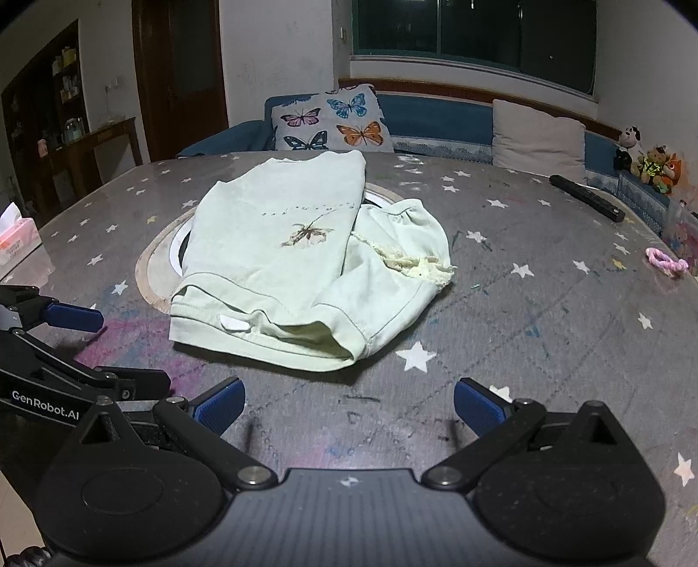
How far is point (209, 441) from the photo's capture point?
0.221ft

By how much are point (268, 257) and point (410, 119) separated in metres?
1.758

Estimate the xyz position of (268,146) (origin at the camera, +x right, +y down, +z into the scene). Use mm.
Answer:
(-484, -954, 1781)

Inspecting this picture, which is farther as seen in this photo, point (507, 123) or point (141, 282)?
point (507, 123)

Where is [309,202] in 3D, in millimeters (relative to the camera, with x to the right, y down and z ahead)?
(-44, -112, 352)

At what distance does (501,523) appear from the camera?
0.129ft

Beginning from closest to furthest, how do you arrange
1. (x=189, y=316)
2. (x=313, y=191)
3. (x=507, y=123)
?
(x=189, y=316) → (x=313, y=191) → (x=507, y=123)

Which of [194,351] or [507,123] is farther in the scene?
[507,123]

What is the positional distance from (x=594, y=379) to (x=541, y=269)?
13.5 cm

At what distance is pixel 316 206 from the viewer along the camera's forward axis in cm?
33.7

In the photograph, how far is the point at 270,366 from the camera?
19.9 cm

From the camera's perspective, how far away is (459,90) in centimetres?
175.1

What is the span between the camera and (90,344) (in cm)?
20.8

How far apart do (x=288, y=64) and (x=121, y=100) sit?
1.596 m

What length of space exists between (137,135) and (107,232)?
8.587 feet

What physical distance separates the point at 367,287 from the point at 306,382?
72 millimetres

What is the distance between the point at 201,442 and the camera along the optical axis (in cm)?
6.6

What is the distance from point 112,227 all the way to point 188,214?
137 mm

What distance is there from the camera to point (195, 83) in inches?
73.58

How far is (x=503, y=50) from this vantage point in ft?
5.862

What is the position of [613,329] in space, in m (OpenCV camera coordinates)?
(0.229, 0.023, 0.211)

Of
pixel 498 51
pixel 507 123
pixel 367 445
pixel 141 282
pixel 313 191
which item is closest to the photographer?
pixel 367 445

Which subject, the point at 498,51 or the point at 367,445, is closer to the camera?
the point at 367,445
